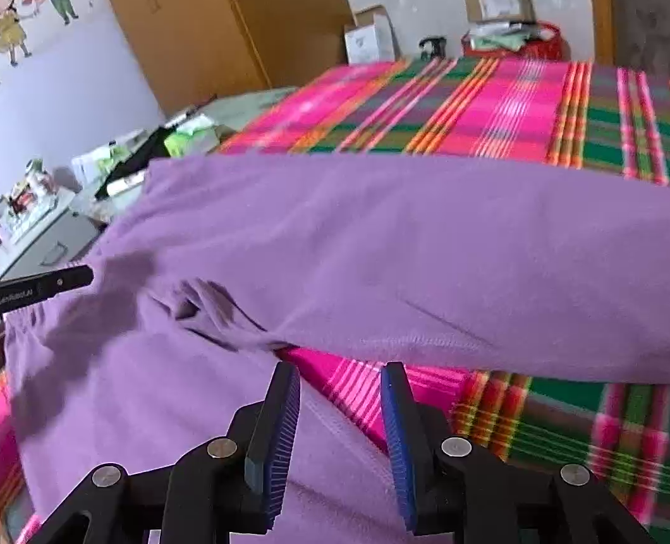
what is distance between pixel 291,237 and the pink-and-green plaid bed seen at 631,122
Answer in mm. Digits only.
340
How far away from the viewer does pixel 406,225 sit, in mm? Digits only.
261
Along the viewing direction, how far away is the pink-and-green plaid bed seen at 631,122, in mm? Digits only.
279
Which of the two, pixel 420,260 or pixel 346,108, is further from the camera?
pixel 346,108
